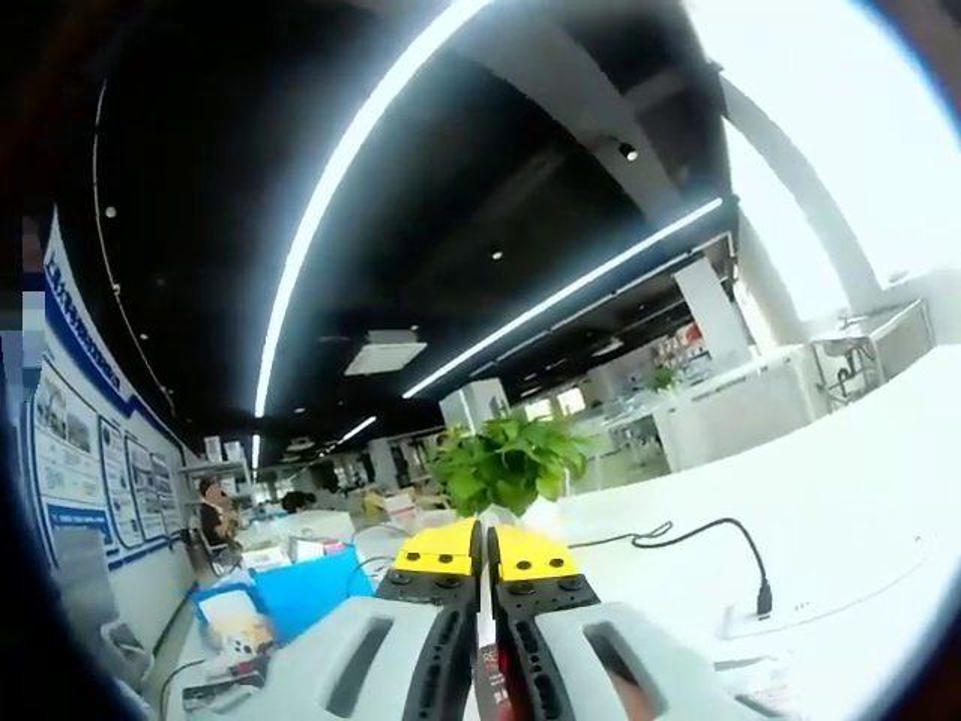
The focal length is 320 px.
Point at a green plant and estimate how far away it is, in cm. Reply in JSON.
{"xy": [515, 461], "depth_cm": 63.4}
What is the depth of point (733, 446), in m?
0.693
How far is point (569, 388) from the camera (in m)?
5.448
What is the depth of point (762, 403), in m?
0.652
